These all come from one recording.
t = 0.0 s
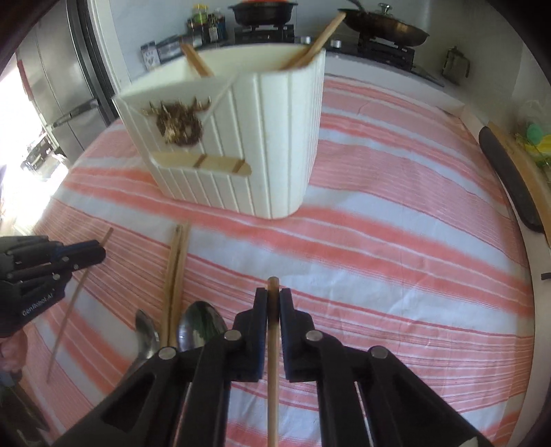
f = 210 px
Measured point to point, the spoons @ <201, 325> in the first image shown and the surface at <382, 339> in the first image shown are 128mm apart.
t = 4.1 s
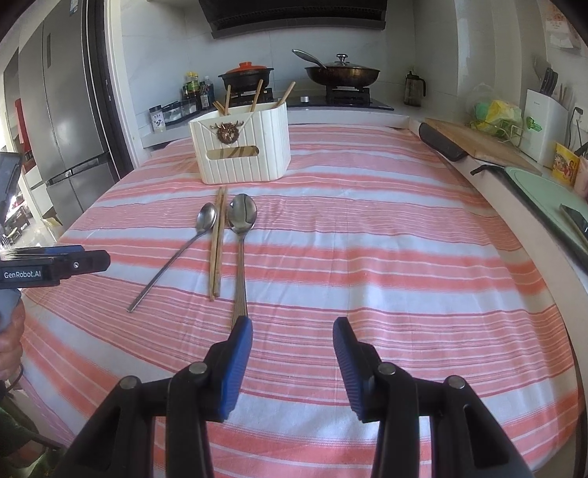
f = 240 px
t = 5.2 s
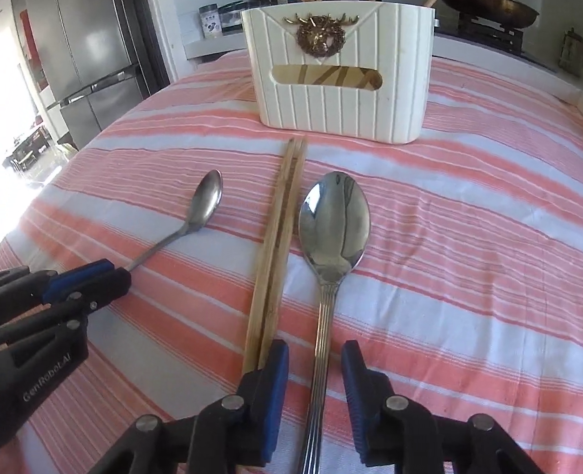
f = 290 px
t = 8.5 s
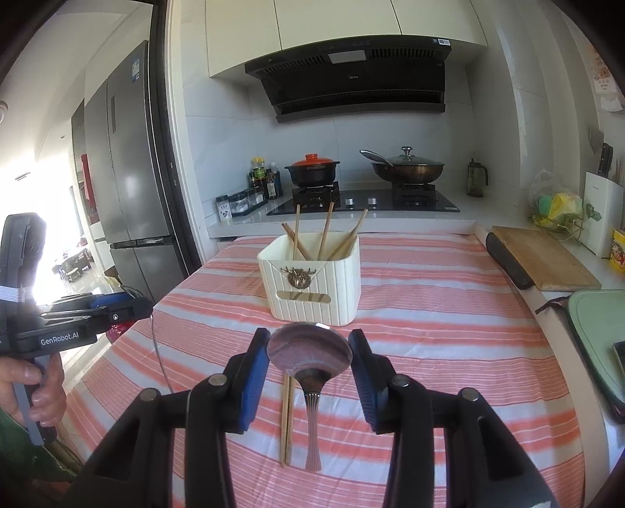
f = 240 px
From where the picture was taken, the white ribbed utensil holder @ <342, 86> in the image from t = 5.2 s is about 207mm away.
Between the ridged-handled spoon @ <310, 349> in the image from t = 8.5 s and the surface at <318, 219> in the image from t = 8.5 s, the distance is 721mm.
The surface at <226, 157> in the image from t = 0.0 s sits 133mm from the camera.
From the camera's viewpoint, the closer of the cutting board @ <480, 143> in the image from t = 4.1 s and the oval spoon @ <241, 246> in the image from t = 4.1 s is the oval spoon.
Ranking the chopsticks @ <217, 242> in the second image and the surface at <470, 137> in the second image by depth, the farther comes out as the surface at <470, 137> in the second image.
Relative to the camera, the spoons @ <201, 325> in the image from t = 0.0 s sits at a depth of 121mm.
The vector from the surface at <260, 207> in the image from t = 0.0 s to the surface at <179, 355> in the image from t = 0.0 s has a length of 130mm.
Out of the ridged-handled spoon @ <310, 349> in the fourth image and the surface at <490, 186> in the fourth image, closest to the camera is the ridged-handled spoon @ <310, 349> in the fourth image.
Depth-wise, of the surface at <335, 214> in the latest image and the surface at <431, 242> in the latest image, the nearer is the surface at <431, 242> in the latest image.
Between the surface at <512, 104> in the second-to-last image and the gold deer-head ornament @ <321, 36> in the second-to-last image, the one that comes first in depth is the gold deer-head ornament @ <321, 36> in the second-to-last image.
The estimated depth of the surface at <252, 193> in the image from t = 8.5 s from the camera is 1092mm.
